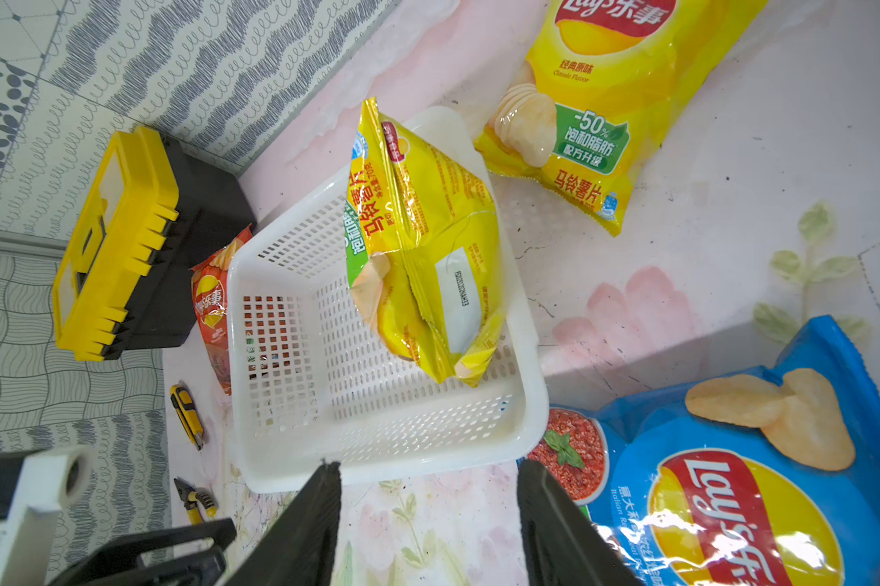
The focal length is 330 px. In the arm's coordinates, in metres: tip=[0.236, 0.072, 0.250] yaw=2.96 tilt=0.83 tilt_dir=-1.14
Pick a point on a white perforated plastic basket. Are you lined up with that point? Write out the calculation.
White perforated plastic basket: pixel (329, 399)
Spot straight below the gripper: (544, 415)
Gap right in the image ~ -0.304 m
Gap up in the image ~ -0.018 m, ignoring height (the point only appears above the landing spot because of the viewpoint)
Image right, in the arm's axes = (cos(yaw), sin(yaw)) = (cos(2.96), sin(2.96)) = (-0.984, 0.181)
Image up, in the arm's axes = (-sin(yaw), cos(yaw)) = (-0.181, -0.984)
Move = gap right * image right + gap up * image up = -0.304 * (-0.984, 0.181) + (-0.018) * (-0.181, -0.984) = (0.302, -0.037) m
Target = tip + move = (0.236, 0.072) + (0.302, -0.037) = (0.538, 0.035) m
Distance to move = sqrt(0.302**2 + (-0.037)**2) = 0.304 m
Lined up (within 0.02 m)? 0.304 >= 0.02, so no
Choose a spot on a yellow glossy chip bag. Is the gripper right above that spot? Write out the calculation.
Yellow glossy chip bag: pixel (620, 63)
Spot straight below the gripper: (544, 415)
Gap right in the image ~ 0.060 m
Gap up in the image ~ 0.231 m
Image right, in the arm's axes = (cos(yaw), sin(yaw)) = (cos(2.96), sin(2.96)) = (-0.984, 0.181)
Image up, in the arm's axes = (-sin(yaw), cos(yaw)) = (-0.181, -0.984)
Move = gap right * image right + gap up * image up = 0.060 * (-0.984, 0.181) + 0.231 * (-0.181, -0.984) = (-0.101, -0.216) m
Target = tip + move = (0.236, 0.072) + (-0.101, -0.216) = (0.135, -0.144) m
Distance to move = sqrt((-0.101)**2 + (-0.216)**2) = 0.238 m
Lined up (within 0.02 m)? 0.238 >= 0.02, so no
